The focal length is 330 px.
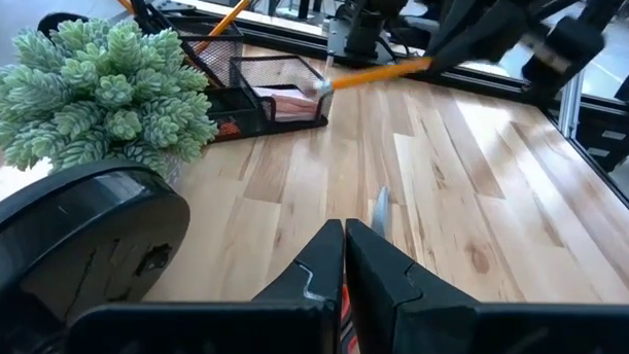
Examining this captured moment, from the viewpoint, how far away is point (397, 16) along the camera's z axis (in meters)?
0.578

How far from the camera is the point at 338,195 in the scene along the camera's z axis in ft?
1.152

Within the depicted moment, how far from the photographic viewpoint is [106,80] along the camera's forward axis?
0.199m

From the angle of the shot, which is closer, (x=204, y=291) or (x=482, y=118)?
(x=204, y=291)

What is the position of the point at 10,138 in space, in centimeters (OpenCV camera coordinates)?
(-19.6, -2.5, 21.6)

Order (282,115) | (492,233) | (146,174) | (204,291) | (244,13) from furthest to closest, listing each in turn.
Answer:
(244,13) > (282,115) > (492,233) > (204,291) > (146,174)

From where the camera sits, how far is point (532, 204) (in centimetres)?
40.0

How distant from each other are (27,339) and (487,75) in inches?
29.32

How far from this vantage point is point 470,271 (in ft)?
1.002

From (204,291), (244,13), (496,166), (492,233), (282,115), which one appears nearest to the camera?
(204,291)

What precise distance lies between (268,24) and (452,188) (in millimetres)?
486

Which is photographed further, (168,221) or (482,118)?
(482,118)

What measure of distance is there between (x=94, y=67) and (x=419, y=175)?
0.335m

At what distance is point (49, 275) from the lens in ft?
0.430

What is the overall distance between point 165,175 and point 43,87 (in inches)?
3.24

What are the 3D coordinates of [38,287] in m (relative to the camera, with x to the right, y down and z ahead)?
(-0.108, 0.043, 0.130)

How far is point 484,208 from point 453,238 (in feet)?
0.246

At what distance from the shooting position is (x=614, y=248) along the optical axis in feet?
1.195

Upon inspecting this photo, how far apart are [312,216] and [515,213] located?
0.241 metres

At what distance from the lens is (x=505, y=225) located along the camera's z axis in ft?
1.187

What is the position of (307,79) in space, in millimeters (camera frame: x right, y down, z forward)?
(-11, -155, 533)

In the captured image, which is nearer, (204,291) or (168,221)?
(168,221)

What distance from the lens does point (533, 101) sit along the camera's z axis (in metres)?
0.631
